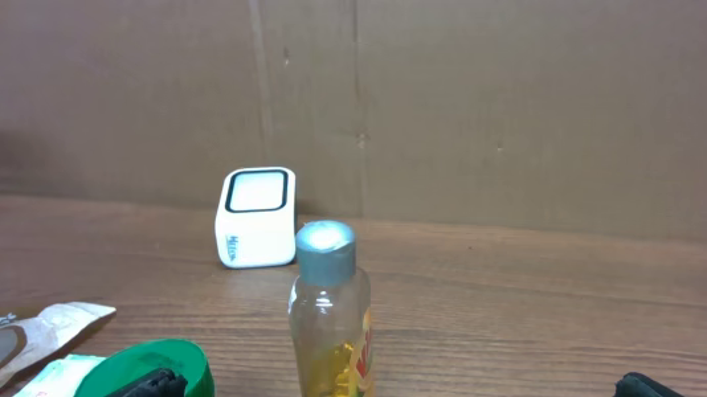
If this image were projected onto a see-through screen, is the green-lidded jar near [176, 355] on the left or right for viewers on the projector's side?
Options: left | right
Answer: left
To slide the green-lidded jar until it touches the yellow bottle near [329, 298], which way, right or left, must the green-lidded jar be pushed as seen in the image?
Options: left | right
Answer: right
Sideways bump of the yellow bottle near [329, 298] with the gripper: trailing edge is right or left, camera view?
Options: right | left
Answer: right
